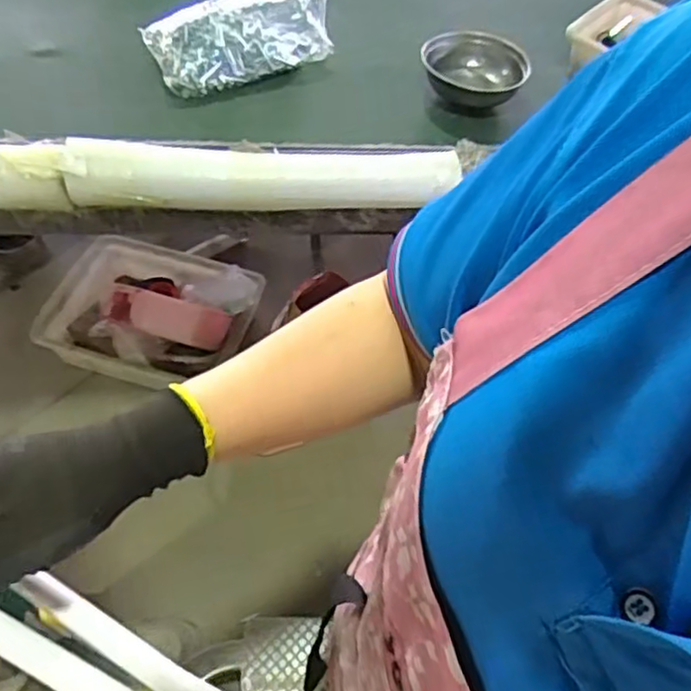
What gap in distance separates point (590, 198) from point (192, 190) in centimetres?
68.6

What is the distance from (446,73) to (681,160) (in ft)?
2.86

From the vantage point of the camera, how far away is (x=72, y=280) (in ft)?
5.99

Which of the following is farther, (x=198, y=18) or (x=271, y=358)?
(x=198, y=18)

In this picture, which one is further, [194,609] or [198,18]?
[194,609]

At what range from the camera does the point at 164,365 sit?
1.62 meters

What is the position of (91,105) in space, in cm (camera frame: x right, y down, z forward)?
(-37.6, -35.6, 101.3)

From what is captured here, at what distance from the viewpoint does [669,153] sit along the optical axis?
222 millimetres

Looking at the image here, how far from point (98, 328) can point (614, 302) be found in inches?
61.12

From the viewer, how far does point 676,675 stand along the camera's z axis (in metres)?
0.18

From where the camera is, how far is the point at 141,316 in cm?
163.8

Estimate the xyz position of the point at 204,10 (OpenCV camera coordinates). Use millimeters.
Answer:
(-207, -491, 994)

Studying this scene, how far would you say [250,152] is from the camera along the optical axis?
2.866ft

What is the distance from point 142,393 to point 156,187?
107.8 cm

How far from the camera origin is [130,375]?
166.8cm

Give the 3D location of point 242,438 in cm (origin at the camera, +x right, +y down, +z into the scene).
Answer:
(-5.6, 5.1, 37.0)

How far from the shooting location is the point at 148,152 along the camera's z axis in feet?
2.81

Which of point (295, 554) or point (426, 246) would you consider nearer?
point (426, 246)

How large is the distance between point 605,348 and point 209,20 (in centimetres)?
94.9

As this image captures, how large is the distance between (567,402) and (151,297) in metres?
1.52

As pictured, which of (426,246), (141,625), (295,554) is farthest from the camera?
(295,554)

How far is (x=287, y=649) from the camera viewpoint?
3.835 ft

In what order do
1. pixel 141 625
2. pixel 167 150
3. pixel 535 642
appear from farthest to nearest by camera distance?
pixel 141 625, pixel 167 150, pixel 535 642
